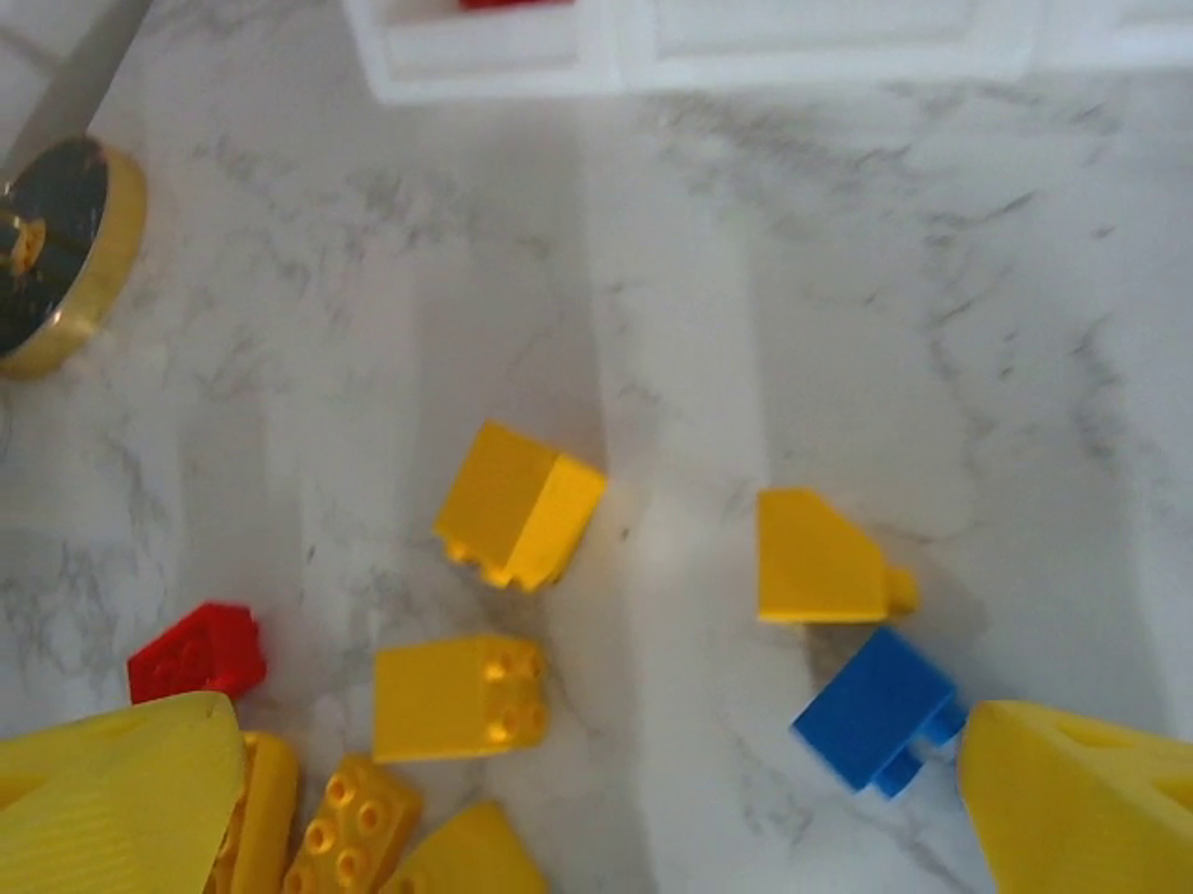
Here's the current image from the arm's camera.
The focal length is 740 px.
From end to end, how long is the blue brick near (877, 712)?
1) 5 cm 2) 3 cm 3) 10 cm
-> 2) 3 cm
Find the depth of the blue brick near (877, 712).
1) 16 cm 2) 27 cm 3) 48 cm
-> 1) 16 cm
